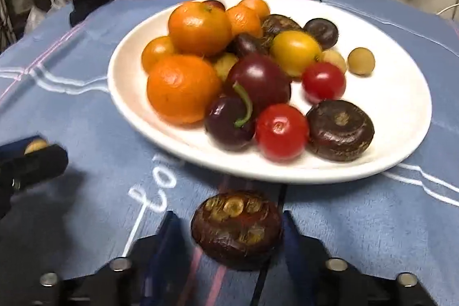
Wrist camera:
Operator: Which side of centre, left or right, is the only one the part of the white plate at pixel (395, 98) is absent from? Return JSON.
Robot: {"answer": "left"}
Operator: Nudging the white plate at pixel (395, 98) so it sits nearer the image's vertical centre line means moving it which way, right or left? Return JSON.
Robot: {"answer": "left"}
